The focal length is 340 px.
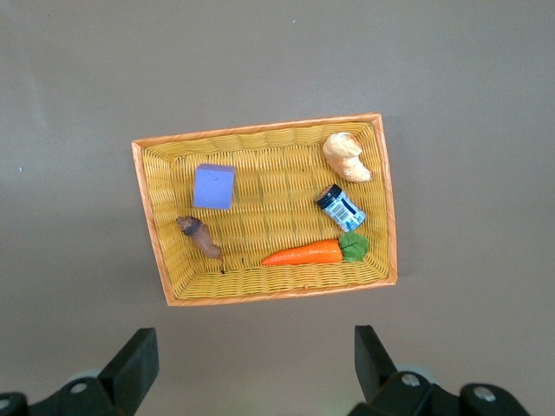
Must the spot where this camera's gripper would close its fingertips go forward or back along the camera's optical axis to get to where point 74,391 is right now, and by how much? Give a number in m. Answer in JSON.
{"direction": "back", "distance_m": 0.063}

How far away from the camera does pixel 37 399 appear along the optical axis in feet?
2.215

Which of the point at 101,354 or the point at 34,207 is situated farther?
the point at 101,354

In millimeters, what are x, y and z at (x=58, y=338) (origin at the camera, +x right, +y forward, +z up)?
(-435, 654, -254)

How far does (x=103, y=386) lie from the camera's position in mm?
110

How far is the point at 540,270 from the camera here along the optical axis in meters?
0.616

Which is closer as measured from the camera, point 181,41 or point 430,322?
point 181,41

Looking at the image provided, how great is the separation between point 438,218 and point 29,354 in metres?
0.830

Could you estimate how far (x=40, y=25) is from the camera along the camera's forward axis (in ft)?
1.845

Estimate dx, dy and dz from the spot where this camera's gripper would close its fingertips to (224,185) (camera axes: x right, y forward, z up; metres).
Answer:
(-0.077, 0.371, 0.097)

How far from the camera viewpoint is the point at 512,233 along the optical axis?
0.606m

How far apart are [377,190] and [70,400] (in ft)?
1.678

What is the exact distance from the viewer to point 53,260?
62.9 centimetres

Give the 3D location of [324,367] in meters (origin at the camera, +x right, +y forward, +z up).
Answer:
(0.089, 0.656, -0.311)

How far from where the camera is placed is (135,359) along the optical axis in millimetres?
126

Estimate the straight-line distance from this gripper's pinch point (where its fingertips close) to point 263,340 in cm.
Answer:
52.2

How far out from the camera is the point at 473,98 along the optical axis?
0.569m

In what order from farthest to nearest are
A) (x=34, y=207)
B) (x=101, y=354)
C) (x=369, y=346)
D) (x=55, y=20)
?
(x=101, y=354), (x=34, y=207), (x=55, y=20), (x=369, y=346)

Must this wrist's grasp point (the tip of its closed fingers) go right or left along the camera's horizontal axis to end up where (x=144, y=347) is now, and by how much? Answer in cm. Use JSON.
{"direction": "left", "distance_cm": 4.4}

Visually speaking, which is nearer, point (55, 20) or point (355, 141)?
point (355, 141)

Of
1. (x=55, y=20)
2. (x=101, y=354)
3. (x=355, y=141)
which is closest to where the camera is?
(x=355, y=141)

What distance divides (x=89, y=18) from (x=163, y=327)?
565 mm

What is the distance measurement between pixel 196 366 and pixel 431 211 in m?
0.538

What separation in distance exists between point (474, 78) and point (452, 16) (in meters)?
0.108

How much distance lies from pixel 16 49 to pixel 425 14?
693 mm

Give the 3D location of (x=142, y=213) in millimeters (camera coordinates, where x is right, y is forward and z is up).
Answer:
(-250, 612, -8)

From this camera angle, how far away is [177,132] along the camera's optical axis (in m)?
0.587
